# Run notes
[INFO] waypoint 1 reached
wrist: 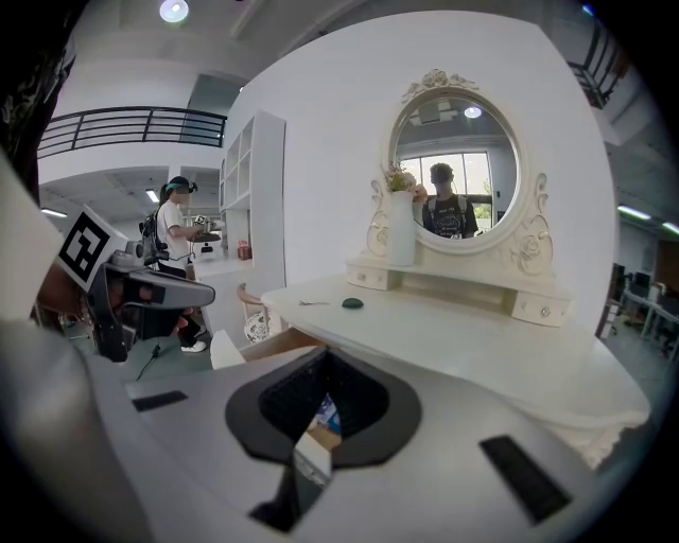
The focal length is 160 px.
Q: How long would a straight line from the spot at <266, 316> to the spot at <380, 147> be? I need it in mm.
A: 893
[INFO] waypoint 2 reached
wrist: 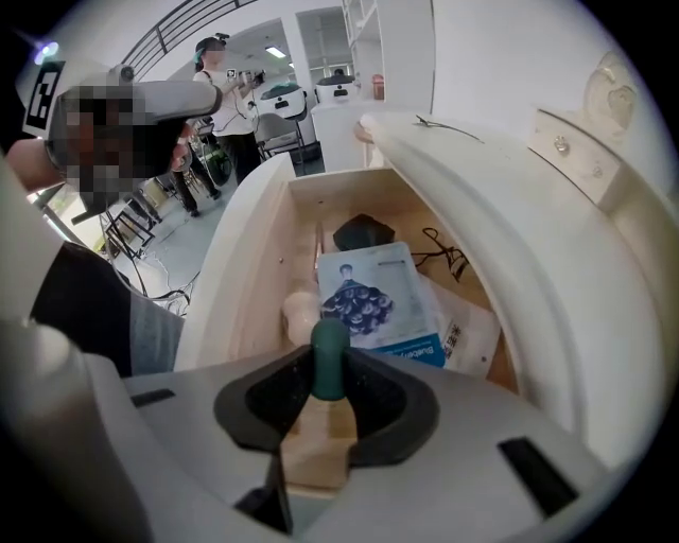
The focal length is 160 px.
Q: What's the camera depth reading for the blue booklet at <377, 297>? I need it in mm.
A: 164
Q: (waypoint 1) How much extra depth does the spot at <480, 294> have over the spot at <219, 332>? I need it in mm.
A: 76
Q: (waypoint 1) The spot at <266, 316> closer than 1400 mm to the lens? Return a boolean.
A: true
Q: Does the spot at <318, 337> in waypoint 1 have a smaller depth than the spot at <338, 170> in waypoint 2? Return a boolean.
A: true
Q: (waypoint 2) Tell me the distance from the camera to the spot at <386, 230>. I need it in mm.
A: 215
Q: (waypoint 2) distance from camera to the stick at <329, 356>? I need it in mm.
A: 99
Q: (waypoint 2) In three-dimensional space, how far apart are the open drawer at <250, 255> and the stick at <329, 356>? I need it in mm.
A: 102
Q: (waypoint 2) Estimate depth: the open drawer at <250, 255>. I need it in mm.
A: 126
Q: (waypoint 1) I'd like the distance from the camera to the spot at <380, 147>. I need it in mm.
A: 548
